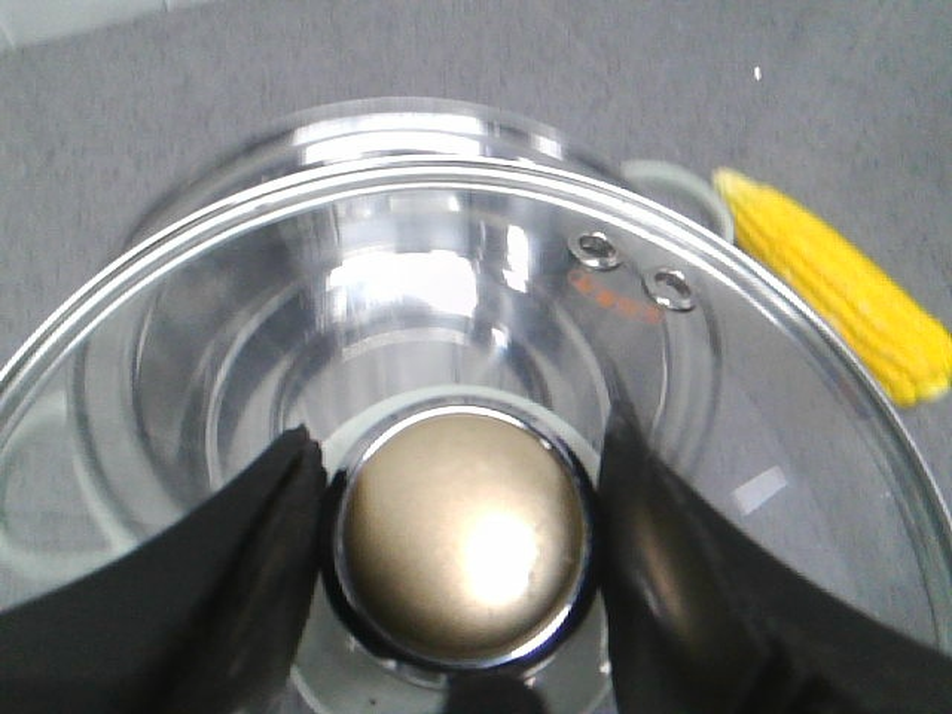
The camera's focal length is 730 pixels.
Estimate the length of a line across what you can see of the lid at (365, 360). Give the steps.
Physical span ≈ 19.0 cm
Edge pixels: (24, 346), (871, 383)
Apparent span = √((871 - 24)² + (383 - 346)²) = 848 px
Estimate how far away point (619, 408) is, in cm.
20.6
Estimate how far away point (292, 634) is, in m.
0.101
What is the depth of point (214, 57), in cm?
56.0
